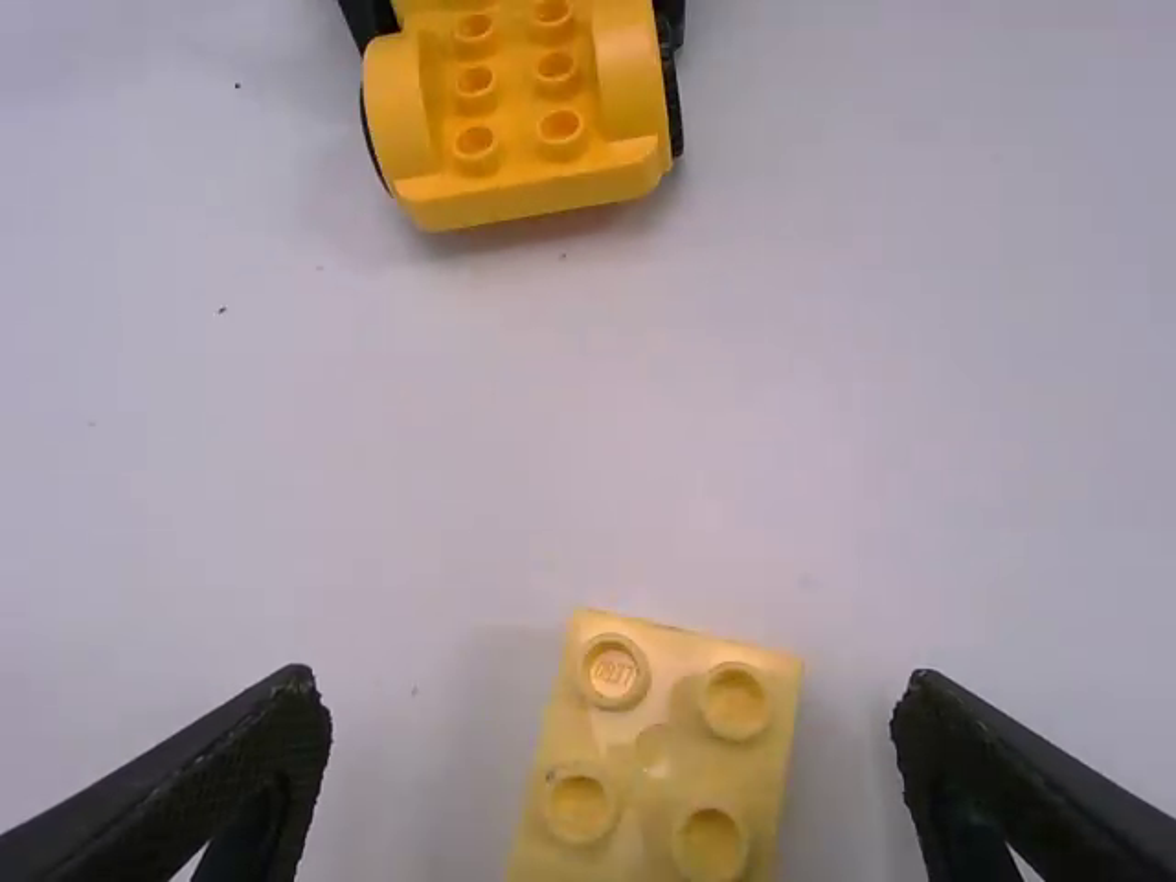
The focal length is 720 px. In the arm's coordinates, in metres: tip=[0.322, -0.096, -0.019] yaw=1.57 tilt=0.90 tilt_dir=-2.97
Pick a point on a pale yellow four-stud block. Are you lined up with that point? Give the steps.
Pale yellow four-stud block: pixel (666, 754)
Where the gripper would land if it went straight down: (607, 708)
Error right in the picture ≈ 0.007 m
Error up in the picture ≈ -0.005 m
Picture right, in the arm's axes = (cos(yaw), sin(yaw)) = (cos(1.57), sin(1.57)) = (0.001, 1.000)
Picture up, in the arm's axes = (-sin(yaw), cos(yaw)) = (-1.000, 0.001)
Move = error right * picture right + error up * picture up = 0.007 * (0.001, 1.000) + (-0.005) * (-1.000, 0.001) = (0.005, 0.007) m
Target = tip + move = (0.322, -0.096) + (0.005, 0.007) = (0.327, -0.089) m
Length of the move = sqrt(0.005^2 + 0.007^2) = 0.009 m
Lined up (within 0.02 m)? 0.009 < 0.02, so yes
